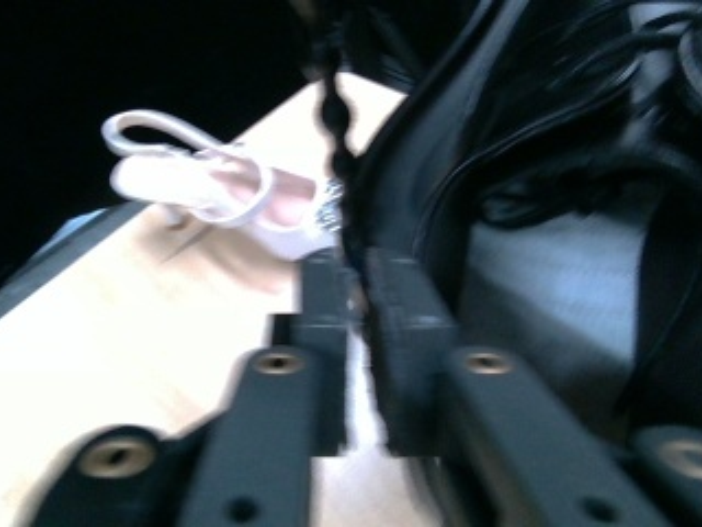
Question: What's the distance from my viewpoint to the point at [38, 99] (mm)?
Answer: I'd say 907 millimeters.

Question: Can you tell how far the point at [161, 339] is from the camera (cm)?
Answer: Approximately 35.2 centimeters.

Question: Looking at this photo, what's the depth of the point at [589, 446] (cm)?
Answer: Approximately 5.8 centimeters.

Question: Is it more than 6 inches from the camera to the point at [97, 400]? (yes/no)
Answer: yes

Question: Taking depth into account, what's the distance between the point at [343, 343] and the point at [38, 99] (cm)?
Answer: Straight line: 109.1 centimeters.

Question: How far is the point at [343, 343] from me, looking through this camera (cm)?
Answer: Close to 8.2 centimeters.

